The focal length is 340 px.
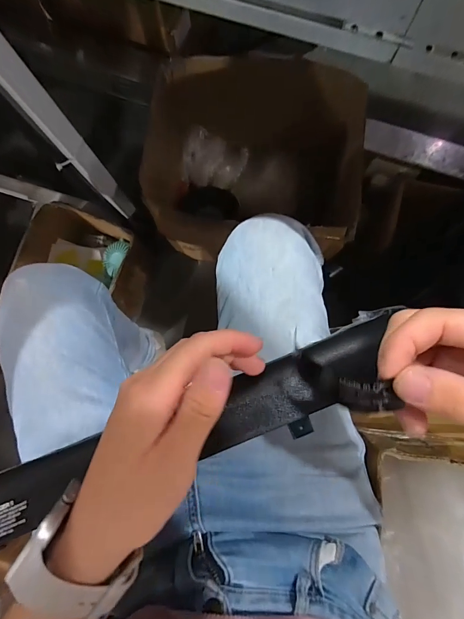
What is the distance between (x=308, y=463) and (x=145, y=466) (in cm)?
23.0

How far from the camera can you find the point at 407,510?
47.1cm

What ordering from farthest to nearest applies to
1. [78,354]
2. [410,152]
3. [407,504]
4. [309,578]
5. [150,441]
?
[410,152]
[407,504]
[78,354]
[309,578]
[150,441]

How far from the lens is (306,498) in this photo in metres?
0.34

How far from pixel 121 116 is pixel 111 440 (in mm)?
1069

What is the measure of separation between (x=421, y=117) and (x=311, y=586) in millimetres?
1246

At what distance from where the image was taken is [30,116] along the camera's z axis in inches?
17.41

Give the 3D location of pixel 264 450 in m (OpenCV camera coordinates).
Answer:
(0.033, 0.146, 0.349)

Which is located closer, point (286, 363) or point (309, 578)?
point (286, 363)

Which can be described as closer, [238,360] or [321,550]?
[238,360]

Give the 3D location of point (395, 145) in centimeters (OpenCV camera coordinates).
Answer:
(38.5, -38.5, 79.5)

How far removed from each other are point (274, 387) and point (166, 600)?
206 mm

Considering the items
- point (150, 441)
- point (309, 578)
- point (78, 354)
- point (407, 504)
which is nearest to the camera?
point (150, 441)

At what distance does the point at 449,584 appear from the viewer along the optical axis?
0.38m

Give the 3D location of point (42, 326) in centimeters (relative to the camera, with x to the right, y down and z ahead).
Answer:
(-21.2, 1.9, 37.7)

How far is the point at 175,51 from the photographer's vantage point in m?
0.89

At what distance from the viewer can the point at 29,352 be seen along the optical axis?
14.63 inches

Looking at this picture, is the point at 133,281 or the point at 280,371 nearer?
the point at 280,371

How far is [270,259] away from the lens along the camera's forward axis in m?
0.39

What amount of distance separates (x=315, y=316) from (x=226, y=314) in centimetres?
10.3

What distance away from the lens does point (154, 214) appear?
681mm

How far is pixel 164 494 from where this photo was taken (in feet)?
0.55

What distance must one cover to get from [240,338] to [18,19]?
3.908 ft
